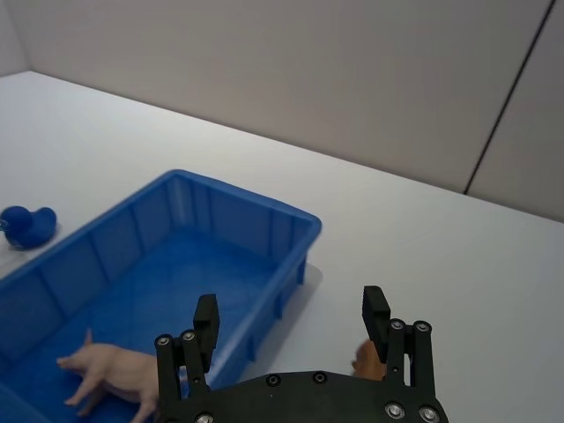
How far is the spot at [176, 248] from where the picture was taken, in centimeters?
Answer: 37.6 cm
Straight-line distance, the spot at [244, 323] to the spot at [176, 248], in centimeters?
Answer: 17.4 cm
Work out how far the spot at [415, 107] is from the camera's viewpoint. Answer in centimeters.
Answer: 46.9 cm
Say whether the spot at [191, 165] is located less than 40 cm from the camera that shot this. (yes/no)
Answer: no
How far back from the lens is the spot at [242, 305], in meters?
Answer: 0.324 m
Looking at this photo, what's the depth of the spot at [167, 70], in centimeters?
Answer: 63.6 cm
